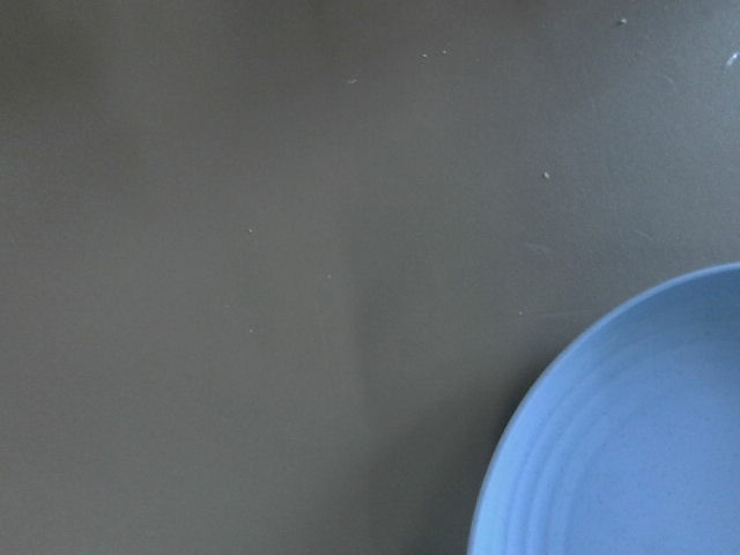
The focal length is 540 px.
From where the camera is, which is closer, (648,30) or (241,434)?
(241,434)

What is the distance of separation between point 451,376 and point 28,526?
0.561ft

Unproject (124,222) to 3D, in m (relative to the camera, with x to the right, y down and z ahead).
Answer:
(-0.097, -0.023, 0.212)

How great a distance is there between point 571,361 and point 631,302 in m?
0.03

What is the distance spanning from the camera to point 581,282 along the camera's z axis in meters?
0.22

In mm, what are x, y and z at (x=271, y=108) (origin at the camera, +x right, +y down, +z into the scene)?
(-40, -70, 219)

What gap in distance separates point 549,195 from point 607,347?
0.07m

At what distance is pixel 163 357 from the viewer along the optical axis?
20.9 centimetres

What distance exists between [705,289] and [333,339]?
5.61 inches

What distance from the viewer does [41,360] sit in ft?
0.68

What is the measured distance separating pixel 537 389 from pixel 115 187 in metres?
0.18

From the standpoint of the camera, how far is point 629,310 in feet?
0.65

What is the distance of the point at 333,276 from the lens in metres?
0.21

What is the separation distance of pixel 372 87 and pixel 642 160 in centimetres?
11.7

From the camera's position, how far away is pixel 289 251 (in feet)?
0.70

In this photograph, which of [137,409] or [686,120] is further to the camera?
[686,120]

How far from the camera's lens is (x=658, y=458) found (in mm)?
214

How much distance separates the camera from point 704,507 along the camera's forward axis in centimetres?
21.3

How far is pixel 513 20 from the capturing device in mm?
227

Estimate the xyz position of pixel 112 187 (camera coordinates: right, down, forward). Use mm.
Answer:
(-102, -37, 213)
